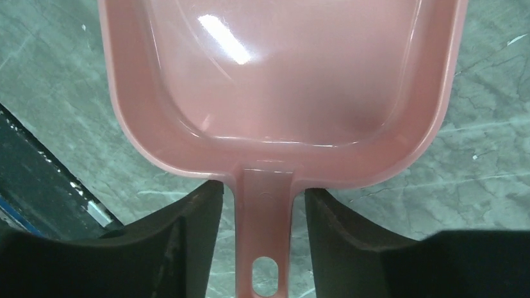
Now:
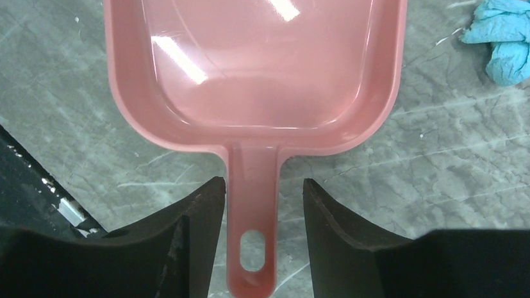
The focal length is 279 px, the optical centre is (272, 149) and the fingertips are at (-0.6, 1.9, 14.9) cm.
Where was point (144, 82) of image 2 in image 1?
[150, 93]
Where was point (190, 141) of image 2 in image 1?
[195, 164]
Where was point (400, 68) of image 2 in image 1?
[453, 78]
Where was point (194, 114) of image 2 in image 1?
[206, 127]
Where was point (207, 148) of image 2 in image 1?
[212, 175]
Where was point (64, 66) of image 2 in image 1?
[77, 76]
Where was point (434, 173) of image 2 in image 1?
[487, 201]
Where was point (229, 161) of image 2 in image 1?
[237, 188]
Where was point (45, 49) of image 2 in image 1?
[58, 58]
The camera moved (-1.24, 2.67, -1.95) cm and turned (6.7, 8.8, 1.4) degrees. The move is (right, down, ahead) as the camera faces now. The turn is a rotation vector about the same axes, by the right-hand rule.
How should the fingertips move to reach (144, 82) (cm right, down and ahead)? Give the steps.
In image 1: (150, 93)
Lens distortion: small
Without the rotation = (150, 93) rotated by (-6.7, -8.8, -1.4) degrees = (96, 127)
Parallax in x = 96 − 144 = -48 px
Pixels from centre = 96 − 272 = -176 px
Depth = (focal length × move right − pixels from centre × move ahead) / parallax = (279 × (-1.24) − (-176) × (-1.95)) / (-48) = (-345.96 − 343.2) / (-48) = -689.16 / (-48) = 14.4 cm
Right of the camera = (x − centre x) × depth / focal length = (144 − 272) × 14.4 / 279 = -6.6 cm
Down from the camera = (y − centre y) × depth / focal length = (82 − 149) × 14.4 / 279 = -3.5 cm
From the fingertips = (right, down, depth) − fingertips = (-6.6, -3.5, 14.4) − (-0.6, 1.9, 14.9) = (-6.0, -5.4, -0.5) cm
Between the fingers? no
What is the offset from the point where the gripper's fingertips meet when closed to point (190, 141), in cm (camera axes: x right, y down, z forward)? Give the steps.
In image 1: (195, 164)
Lens distortion: small
Without the rotation = (195, 164) rotated by (-6.7, -8.8, -1.4) degrees = (146, 202)
Parallax in y = 202 − 141 = 61 px
Pixels from centre = 202 − 149 = 53 px
Depth = (focal length × move down − pixels from centre × move ahead) / parallax = (279 × 2.67 − 53 × (-1.95)) / 61 = (744.93 − (-103.35)) / 61 = 848.28 / 61 = 13.9 cm
Right of the camera = (x − centre x) × depth / focal length = (190 − 272) × 13.9 / 279 = -4.1 cm
Down from the camera = (y − centre y) × depth / focal length = (141 − 149) × 13.9 / 279 = -0.4 cm
From the fingertips = (right, down, depth) − fingertips = (-4.1, -0.4, 13.9) − (-0.6, 1.9, 14.9) = (-3.5, -2.3, -1.0) cm
Between the fingers? no
